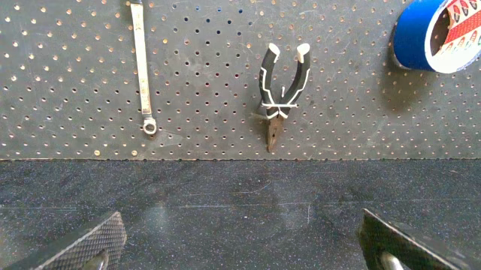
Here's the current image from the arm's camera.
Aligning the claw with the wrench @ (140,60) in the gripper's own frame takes 5.2 inches to the left and 0.9 inches up.
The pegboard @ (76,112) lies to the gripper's left.
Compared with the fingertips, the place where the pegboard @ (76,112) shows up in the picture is higher.
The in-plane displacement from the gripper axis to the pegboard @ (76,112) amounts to 9.0 inches to the left and 1.7 inches down.
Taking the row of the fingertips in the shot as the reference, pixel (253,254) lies below it.
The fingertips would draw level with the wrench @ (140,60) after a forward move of 9.2 inches.
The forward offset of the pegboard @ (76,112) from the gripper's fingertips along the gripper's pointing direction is 8.6 inches.
